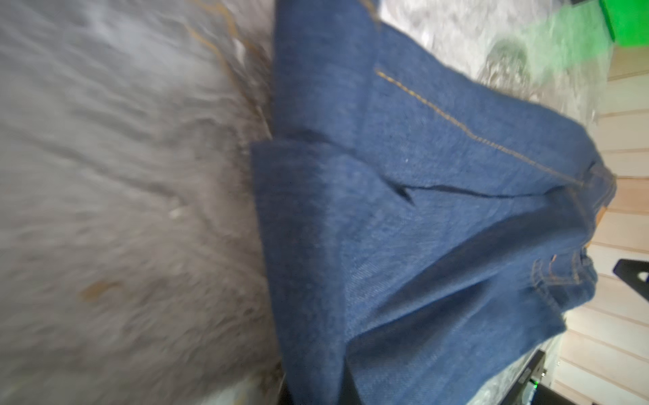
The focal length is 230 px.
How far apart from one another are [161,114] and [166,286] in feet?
0.16

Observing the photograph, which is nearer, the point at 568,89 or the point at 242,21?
the point at 242,21

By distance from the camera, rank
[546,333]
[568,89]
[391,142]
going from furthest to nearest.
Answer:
[568,89]
[546,333]
[391,142]

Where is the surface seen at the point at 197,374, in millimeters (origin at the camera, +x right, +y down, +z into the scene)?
(-43, 56, 81)

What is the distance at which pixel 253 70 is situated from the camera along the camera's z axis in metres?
0.07

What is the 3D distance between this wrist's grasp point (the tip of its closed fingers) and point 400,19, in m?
0.14

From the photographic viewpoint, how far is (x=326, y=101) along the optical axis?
0.232 ft

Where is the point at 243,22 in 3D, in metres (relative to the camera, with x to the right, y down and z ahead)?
(-0.024, -0.054, 0.071)

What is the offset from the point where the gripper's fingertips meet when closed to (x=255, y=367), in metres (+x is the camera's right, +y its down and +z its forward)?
(-0.026, 0.011, -0.002)

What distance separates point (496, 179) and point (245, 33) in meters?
0.17

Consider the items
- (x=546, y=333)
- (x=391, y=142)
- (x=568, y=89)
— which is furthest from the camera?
(x=568, y=89)

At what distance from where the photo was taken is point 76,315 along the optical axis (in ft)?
0.20

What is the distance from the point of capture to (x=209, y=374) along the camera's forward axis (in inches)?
3.27

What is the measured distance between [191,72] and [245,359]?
9.7 centimetres

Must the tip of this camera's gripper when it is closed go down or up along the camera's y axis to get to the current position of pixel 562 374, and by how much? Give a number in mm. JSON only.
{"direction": "down", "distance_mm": 347}

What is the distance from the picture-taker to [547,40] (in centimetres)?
22.0

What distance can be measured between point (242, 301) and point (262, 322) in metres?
0.01

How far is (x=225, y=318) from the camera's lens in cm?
8.4

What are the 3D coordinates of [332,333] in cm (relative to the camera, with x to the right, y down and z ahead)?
(0.5, 4.0, 7.7)

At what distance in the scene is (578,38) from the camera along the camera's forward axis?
0.898ft

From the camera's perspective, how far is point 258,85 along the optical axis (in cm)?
7.5

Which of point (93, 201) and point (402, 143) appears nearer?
point (93, 201)

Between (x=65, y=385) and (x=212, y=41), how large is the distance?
9.9cm

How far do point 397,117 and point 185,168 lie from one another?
0.08m

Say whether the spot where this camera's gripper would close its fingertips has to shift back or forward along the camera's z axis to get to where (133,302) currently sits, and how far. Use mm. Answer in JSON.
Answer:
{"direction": "back", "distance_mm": 28}

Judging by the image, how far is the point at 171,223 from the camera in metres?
0.07

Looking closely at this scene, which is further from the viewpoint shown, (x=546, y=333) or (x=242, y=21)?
(x=546, y=333)
